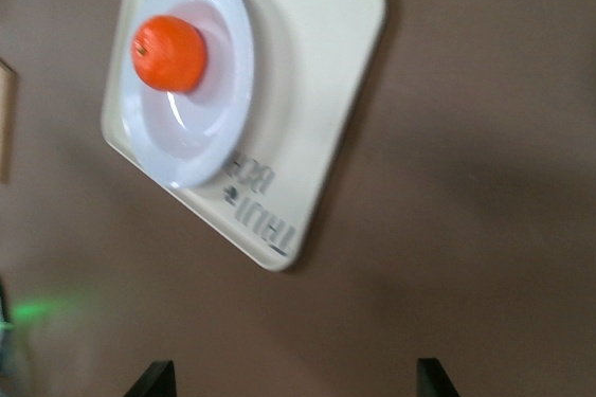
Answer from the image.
### Looking at the picture, what's the actual width of the orange in inches? Return JSON.
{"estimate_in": 2.9}

### If I'm looking through this camera, how far away is the plate in inches? Return JSON.
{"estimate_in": 17.7}

